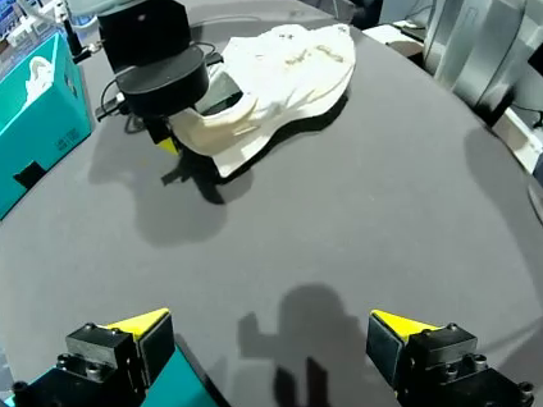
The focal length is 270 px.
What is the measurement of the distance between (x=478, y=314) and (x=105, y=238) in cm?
51.0

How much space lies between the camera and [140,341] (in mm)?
73

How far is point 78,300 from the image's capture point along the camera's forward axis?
28.9 cm

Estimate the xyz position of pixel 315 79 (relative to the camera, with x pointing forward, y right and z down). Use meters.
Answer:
(0.330, 0.057, -0.164)

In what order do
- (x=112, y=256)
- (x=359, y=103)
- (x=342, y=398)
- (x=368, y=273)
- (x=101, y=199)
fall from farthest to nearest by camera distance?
(x=359, y=103)
(x=101, y=199)
(x=112, y=256)
(x=368, y=273)
(x=342, y=398)

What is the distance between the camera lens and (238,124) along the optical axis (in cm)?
29.5

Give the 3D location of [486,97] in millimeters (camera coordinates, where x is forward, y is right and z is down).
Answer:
(601, 661, -344)

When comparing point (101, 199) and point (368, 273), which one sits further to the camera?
point (101, 199)

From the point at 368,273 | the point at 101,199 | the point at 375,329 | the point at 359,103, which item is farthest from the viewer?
the point at 359,103

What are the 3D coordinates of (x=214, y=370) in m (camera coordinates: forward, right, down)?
(0.250, -0.064, 0.180)

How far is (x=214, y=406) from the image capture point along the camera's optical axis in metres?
0.220

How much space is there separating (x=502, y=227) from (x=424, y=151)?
17.1cm

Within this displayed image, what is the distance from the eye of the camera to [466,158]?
348mm

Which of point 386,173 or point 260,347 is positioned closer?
point 260,347

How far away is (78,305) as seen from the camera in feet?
0.937

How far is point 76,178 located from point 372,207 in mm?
469

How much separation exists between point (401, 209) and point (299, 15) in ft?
1.761

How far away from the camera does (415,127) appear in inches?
14.81

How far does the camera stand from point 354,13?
1272 mm

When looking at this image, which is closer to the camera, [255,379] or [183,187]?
[255,379]

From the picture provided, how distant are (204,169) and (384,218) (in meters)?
0.245

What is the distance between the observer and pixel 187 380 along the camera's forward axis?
8.64 inches

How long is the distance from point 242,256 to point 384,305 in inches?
6.79
